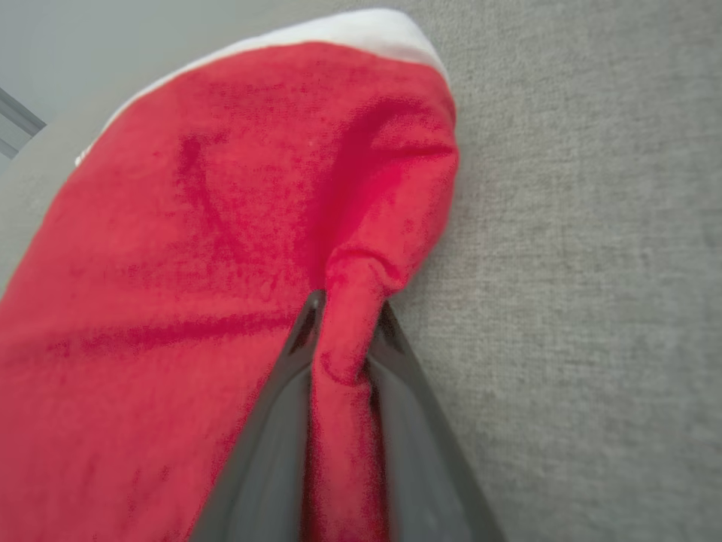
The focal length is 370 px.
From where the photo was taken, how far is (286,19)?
0.24m

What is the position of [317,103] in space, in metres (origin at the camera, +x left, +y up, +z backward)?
(0.011, 0.042, -0.093)

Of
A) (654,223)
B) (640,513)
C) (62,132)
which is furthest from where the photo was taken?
(62,132)

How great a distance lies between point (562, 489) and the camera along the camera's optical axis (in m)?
0.07

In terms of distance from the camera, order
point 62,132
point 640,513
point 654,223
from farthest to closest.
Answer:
point 62,132
point 654,223
point 640,513

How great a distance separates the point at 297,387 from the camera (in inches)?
2.79

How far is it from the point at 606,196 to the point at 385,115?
2.28 inches

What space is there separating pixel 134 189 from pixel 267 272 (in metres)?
0.04

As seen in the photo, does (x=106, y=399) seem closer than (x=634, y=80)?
Yes

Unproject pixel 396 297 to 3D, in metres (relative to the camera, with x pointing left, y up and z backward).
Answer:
(-0.010, -0.007, -0.103)

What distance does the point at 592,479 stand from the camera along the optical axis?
72 millimetres

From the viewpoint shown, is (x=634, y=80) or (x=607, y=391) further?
(x=634, y=80)

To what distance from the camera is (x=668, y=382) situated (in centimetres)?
7.4

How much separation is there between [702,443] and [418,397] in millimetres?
51

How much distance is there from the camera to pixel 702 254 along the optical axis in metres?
0.08

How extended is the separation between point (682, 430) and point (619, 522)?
0.02m

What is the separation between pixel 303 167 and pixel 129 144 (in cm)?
5.2

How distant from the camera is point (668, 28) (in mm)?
111

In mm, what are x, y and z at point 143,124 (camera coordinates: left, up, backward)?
(62, 42, -100)

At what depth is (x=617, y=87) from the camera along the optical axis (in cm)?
10.8

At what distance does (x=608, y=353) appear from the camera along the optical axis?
0.261ft

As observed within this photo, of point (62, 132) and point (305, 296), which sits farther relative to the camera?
point (62, 132)

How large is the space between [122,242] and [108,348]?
0.089 feet
